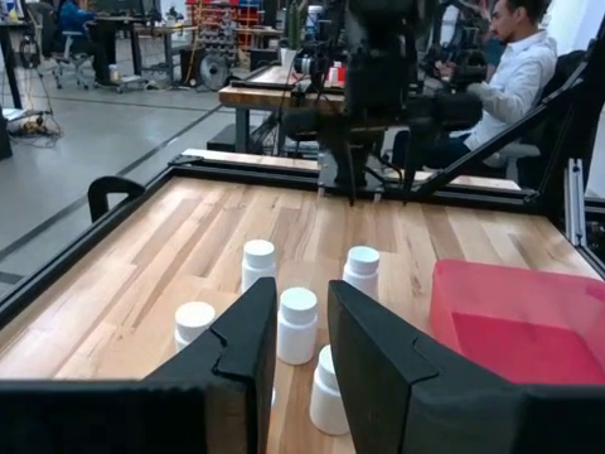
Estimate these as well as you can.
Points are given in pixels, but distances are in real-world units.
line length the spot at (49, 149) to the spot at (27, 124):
46.6 centimeters
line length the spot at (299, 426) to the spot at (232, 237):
33.6 centimeters
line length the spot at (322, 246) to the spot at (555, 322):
30.7 centimeters
